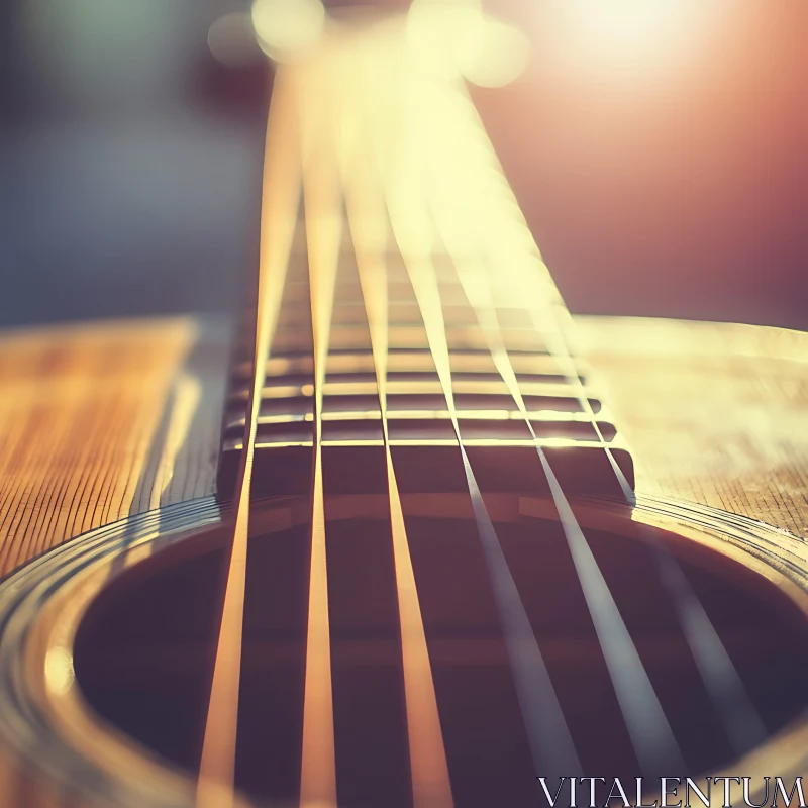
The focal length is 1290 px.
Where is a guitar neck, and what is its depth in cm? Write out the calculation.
Pixel: (401, 298)
Edges: (328, 35), (462, 488)
Size in the image = √((462 − 328)² + (488 − 35)²) = 472 px
Physical size ≈ 9.8 cm
Depth = focal length × physical size / size in the image = 1290 × 9.8 / 472 = 26.8 cm
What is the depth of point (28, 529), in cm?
19.5
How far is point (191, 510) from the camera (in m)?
0.201
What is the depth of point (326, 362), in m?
0.241
